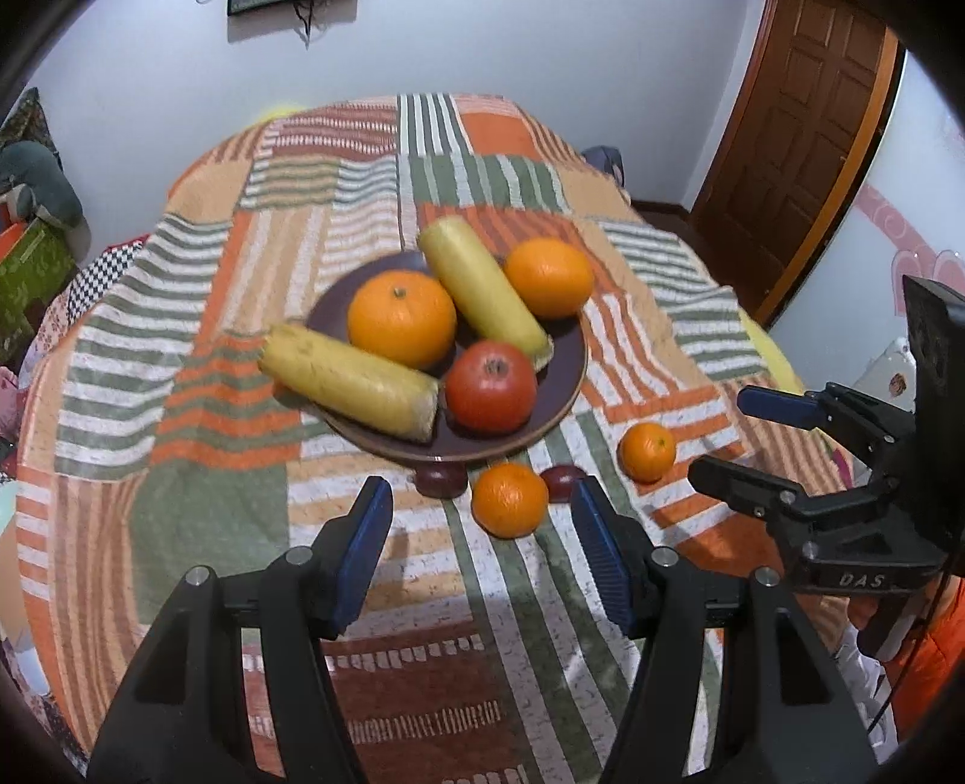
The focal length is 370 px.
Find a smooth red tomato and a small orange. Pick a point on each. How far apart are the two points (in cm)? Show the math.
Smooth red tomato: pixel (490, 385), depth ≈ 18.2 cm
Small orange: pixel (403, 314), depth ≈ 20.0 cm
Offset across the image ≈ 6.2 cm
Depth offset = 20.0 - 18.2 = 1.8 cm
Total distance = √(offset across the image² + depth offset²) = √(6.2² + 1.8²) = 6.5 cm
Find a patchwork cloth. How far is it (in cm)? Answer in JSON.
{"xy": [484, 663], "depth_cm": 13.0}
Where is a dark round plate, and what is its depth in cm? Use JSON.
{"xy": [561, 379], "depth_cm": 23.2}
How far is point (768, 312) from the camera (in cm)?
101.7
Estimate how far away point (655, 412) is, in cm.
23.3
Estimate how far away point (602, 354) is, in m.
0.265
